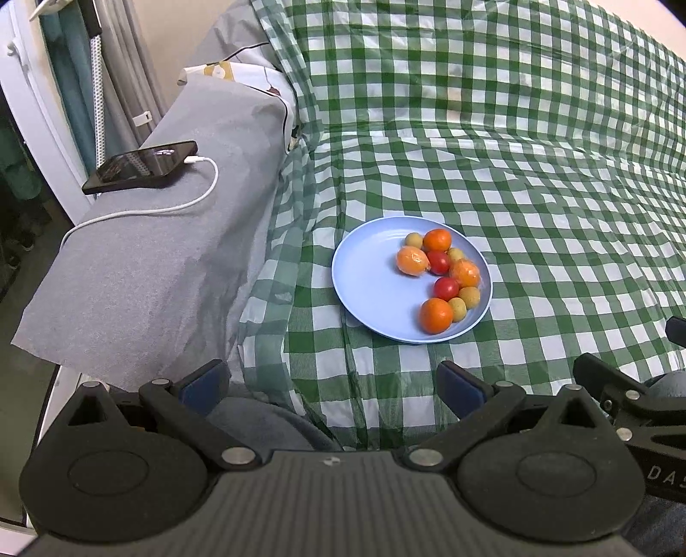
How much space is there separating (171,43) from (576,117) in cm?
116.9

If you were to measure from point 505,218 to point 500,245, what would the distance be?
6.9 centimetres

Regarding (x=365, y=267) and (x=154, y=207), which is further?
(x=365, y=267)

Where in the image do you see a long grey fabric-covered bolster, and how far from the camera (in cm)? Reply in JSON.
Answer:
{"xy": [142, 257], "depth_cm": 24.8}

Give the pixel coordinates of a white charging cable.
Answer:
(171, 208)

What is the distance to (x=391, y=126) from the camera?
0.645 metres

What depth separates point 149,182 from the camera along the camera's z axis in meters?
0.287

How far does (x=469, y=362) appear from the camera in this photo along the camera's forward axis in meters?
0.318

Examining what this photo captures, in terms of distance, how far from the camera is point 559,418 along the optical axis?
66mm

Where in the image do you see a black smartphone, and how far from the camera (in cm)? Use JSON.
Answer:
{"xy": [142, 167], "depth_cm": 29.9}

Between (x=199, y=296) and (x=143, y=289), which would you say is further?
(x=199, y=296)

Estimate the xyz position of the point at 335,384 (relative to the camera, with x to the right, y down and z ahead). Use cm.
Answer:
(0.1, 9.9, 31.5)

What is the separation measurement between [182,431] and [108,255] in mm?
251

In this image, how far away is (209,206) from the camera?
0.317 metres

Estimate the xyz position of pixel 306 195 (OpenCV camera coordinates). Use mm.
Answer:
(-44, -146, 494)

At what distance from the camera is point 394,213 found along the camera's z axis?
47.7 cm

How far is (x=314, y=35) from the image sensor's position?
20.28 inches

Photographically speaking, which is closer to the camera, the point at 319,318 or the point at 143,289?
the point at 143,289

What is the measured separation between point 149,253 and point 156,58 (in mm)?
917

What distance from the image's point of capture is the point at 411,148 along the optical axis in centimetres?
58.0
